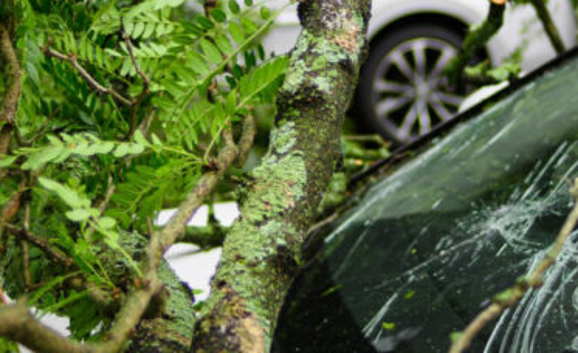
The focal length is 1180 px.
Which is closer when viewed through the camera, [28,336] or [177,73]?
[28,336]

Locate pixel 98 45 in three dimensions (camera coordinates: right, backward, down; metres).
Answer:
(-0.25, -1.60, -0.17)

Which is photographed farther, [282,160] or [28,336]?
[282,160]

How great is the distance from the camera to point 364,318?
1.66 m

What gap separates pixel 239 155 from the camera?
1537 millimetres

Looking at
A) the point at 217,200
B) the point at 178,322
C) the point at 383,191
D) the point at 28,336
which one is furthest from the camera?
the point at 217,200

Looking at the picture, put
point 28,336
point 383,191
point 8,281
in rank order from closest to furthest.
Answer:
1. point 28,336
2. point 8,281
3. point 383,191

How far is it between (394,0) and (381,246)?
4.17 m

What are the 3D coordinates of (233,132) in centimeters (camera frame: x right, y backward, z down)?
(-7, -162, -6)

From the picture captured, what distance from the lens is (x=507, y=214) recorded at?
1.75m

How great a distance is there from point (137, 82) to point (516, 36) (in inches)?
176

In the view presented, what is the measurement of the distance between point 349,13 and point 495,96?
0.79m

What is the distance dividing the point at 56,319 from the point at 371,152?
1.35 metres

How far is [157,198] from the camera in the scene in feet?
4.66

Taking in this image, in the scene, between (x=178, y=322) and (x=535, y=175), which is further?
(x=535, y=175)

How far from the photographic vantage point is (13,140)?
151 cm

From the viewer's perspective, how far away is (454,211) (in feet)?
5.97

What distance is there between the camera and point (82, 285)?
1464mm

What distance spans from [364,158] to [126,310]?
226cm

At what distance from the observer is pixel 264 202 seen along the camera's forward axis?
1.29m

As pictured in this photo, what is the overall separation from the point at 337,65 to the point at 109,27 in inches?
13.4

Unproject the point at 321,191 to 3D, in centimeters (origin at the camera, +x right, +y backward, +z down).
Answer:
(4, -134, 2)

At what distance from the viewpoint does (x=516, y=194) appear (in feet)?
5.89
